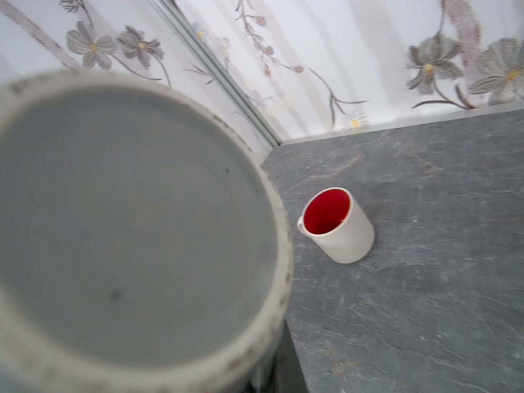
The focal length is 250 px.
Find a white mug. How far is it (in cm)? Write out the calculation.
Position in the image: (348, 243)
Opposite edges: (320, 247), (358, 204)
Size in pixels = sqrt((358 - 320)**2 + (247 - 204)**2) = 57 px
Actual size ~ 7.8 cm
Depth = focal length * actual size / size in pixels = 250 * 7.8 / 57 = 34.2 cm
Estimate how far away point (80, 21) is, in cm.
57.0
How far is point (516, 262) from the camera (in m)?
0.258
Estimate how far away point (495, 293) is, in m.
0.255
